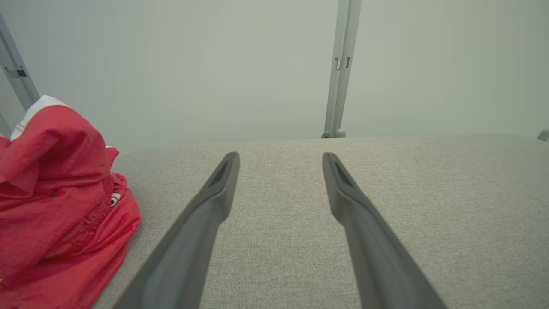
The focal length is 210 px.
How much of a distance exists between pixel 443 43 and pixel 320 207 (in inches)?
29.20

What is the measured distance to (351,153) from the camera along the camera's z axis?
1.310ft

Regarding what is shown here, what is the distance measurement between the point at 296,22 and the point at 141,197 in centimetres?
58.2

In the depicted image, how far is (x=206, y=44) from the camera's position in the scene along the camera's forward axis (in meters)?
0.61

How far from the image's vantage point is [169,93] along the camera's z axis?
0.67 metres

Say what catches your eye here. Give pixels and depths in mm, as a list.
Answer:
- garment [56, 201]: 176 mm

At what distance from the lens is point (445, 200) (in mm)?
287

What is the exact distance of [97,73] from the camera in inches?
24.56

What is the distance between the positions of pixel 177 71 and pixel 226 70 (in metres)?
0.15

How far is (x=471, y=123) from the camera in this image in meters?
0.81

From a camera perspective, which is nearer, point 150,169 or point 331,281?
point 331,281

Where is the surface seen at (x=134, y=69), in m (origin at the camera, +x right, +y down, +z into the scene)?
(-0.427, -0.240, 0.628)

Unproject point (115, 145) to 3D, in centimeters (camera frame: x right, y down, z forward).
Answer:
(-57.5, -1.1, 74.4)

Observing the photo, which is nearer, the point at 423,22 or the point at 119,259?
the point at 119,259

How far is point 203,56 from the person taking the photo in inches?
24.54

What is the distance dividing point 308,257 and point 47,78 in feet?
2.97

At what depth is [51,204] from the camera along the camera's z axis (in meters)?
0.17

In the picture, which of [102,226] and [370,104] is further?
[370,104]
